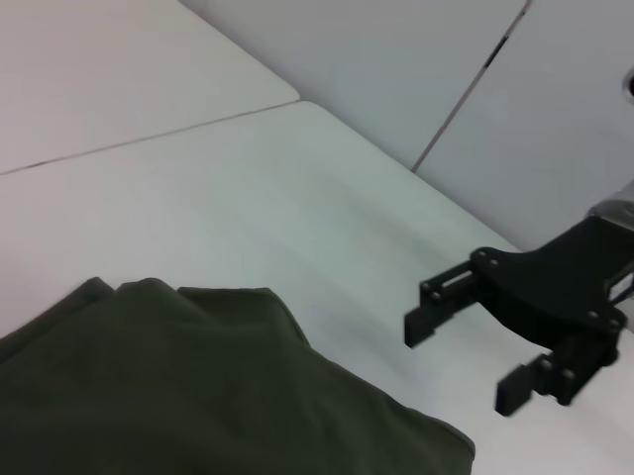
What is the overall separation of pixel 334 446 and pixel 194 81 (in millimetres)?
485

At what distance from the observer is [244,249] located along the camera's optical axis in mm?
485

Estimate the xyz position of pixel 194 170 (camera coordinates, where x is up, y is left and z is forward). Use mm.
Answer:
(64, 104, 541)

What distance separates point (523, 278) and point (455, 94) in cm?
46.2

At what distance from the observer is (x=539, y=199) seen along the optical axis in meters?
0.74

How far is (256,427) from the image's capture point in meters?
0.31

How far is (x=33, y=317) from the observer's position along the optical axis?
0.34 metres

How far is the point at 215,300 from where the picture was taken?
1.288ft

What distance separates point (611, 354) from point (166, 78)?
51.9 cm

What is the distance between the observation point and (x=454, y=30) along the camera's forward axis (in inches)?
28.28

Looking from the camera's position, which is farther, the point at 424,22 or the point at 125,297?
the point at 424,22

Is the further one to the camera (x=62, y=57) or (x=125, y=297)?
(x=62, y=57)

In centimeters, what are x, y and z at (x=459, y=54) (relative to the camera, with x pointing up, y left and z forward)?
(22.3, -17.7, 72.6)

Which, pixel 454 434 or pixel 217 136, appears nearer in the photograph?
pixel 454 434

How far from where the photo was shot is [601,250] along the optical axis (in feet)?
1.13

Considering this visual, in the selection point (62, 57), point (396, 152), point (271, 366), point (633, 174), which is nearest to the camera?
point (271, 366)

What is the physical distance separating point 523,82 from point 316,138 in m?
0.25

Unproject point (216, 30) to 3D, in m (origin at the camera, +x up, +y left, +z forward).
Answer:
(0.296, 0.131, 0.848)

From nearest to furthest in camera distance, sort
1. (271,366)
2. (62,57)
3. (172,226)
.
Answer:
(271,366) < (172,226) < (62,57)

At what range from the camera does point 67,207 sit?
423mm

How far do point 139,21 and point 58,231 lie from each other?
1.396 ft

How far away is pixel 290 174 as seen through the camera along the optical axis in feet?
2.05

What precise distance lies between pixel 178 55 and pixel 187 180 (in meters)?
0.26
